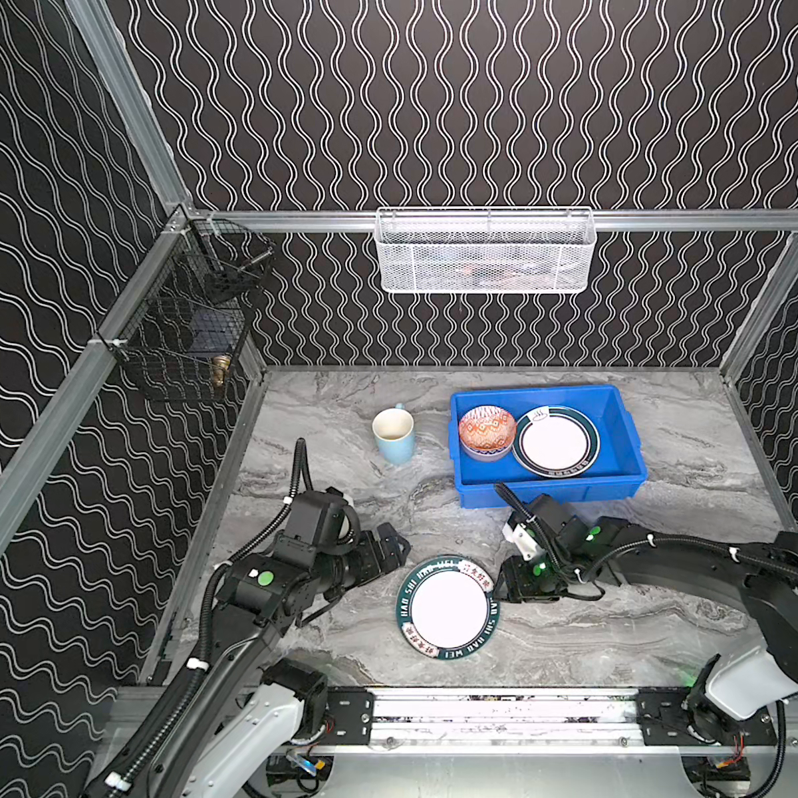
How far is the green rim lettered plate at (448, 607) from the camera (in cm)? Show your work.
True size ≈ 17.8 cm
Edge pixels: (424, 559), (472, 655)
Apparent size = √((472 - 424)² + (655 - 559)²) = 107 px
Focal length ≈ 500 px
Distance from the camera = focal length × true size / apparent size = 500 × 17.8 / 107 = 83.2 cm
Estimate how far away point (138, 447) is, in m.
0.827
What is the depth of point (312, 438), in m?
1.131
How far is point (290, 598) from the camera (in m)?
0.518
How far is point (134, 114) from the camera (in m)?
0.791
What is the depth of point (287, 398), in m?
1.176
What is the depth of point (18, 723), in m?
0.605
